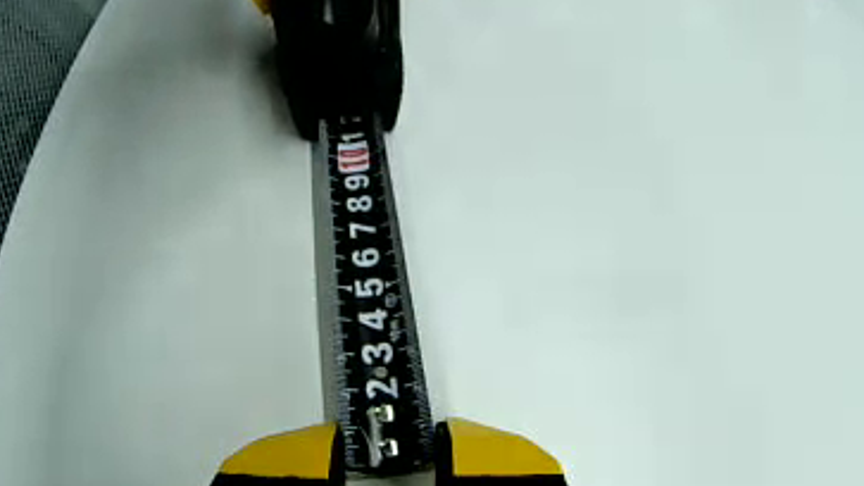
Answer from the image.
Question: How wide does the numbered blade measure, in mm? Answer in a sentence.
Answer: The numbered blade measures 25 mm across.

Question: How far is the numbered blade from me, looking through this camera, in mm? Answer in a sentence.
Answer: The numbered blade appears at a camera distance of 117 mm.

